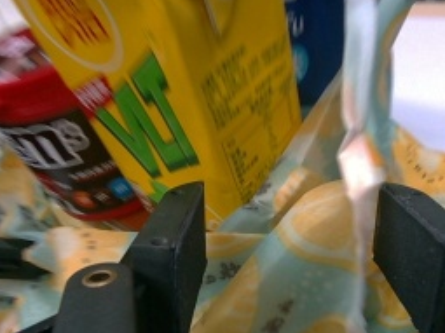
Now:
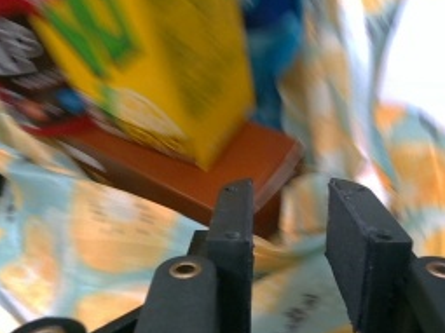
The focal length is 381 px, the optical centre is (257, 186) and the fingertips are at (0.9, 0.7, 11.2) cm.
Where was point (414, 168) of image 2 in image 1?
out of view
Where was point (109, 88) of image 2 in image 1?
[159, 182]
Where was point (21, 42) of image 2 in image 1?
[69, 137]
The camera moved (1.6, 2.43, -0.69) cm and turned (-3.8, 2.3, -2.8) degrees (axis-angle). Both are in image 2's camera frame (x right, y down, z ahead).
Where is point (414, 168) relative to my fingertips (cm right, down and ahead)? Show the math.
In image 1: out of view, so can't triangulate
Estimated depth ≈ 17.7 cm
Right of the camera = (x − centre x) × depth / focal length = (414 − 257) × 17.7 / 381 = 7.3 cm
Down from the camera = (y − centre y) × depth / focal length = (168 − 186) × 17.7 / 381 = -0.8 cm
Offset = (right, down, depth) − fingertips = (7.3, -0.8, 17.7) − (0.9, 0.7, 11.2) = (6.4, -1.5, 6.5) cm
If I closed now, would that point be between the fingertips? no
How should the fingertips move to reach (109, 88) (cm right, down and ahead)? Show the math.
In image 1: (159, 182)
Lens distortion: small
Without the rotation = (159, 182) rotated by (3.8, -2.3, 2.8) degrees = (143, 151)
Shift in y = 151 − 88 = 63 px
Pixels from centre = 151 − 186 = -35 px
Depth = (focal length × move down − pixels from centre × move ahead) / shift = (381 × 2.43 − (-35) × (-0.69)) / 63 = (925.83 − 24.15) / 63 = 901.68 / 63 = 14.3 cm
Right of the camera = (x − centre x) × depth / focal length = (109 − 257) × 14.3 / 381 = -5.6 cm
Down from the camera = (y − centre y) × depth / focal length = (88 − 186) × 14.3 / 381 = -3.7 cm
Offset = (right, down, depth) − fingertips = (-5.6, -3.7, 14.3) − (0.9, 0.7, 11.2) = (-6.5, -4.4, 3.1) cm
If I closed now, would that point be between the fingertips? no
